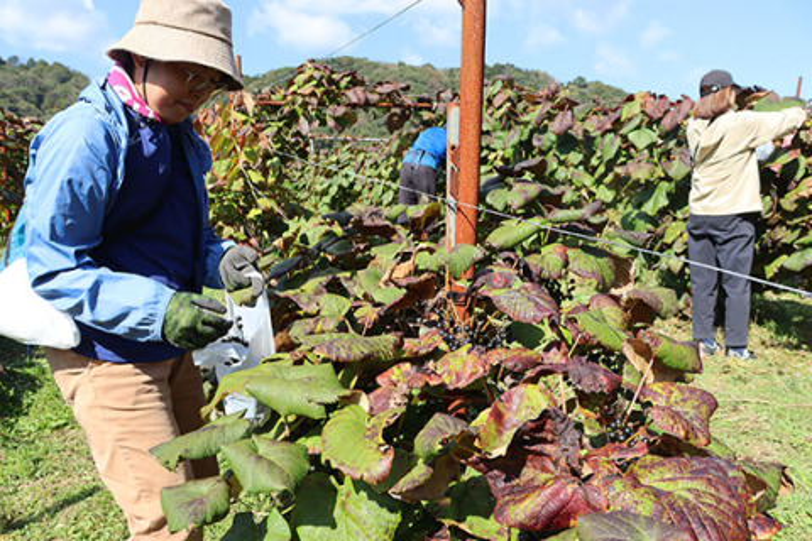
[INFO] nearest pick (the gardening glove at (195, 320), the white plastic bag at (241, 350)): gardening glove
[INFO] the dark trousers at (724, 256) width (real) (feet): 1.0
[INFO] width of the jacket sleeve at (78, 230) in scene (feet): 0.5
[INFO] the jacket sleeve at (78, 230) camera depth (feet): 5.2
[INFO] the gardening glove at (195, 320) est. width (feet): 0.4
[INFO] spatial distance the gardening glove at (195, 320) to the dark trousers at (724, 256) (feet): 10.8
